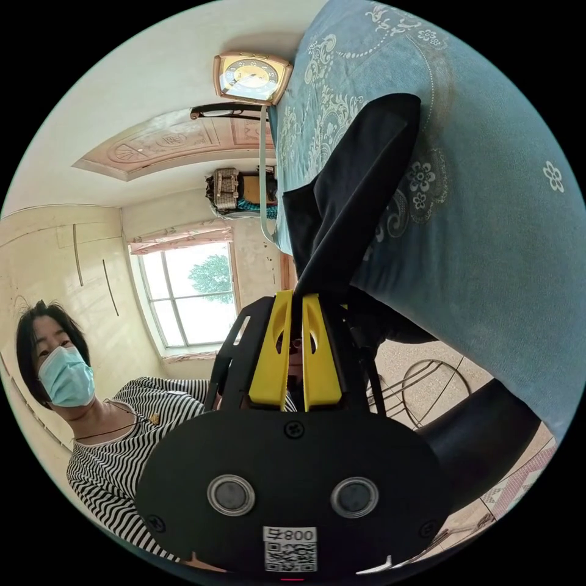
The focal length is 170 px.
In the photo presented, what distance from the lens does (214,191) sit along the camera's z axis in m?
1.75

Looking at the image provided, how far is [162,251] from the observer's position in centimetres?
247.5

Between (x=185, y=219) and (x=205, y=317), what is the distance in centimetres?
203.3

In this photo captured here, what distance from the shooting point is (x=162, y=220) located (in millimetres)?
2254

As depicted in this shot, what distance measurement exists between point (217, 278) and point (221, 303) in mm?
542

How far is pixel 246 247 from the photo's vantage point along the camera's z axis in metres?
2.84

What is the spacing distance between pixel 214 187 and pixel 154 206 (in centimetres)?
149.4

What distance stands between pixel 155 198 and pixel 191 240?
42.37 inches

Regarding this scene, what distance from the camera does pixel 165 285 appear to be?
9.689ft

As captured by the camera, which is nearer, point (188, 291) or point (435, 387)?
point (435, 387)

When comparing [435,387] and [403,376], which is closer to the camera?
[435,387]

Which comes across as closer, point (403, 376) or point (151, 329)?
point (403, 376)

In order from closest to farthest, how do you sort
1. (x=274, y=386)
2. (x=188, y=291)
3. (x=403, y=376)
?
(x=274, y=386), (x=403, y=376), (x=188, y=291)

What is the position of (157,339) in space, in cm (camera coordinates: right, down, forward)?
(-323.6, 97.5, 316.6)

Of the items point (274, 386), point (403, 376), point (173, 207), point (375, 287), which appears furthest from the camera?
point (173, 207)

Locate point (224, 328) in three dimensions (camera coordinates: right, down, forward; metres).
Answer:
(-1.578, 0.666, 3.566)

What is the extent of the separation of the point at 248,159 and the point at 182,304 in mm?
3038

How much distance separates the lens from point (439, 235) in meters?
0.12

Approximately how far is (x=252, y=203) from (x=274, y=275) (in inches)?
55.56

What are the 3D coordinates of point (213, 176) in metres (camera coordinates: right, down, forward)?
(-1.067, -1.564, 1.745)

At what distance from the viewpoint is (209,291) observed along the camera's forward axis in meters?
3.19

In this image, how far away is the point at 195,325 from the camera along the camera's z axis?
3.42m

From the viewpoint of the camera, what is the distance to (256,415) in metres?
0.05
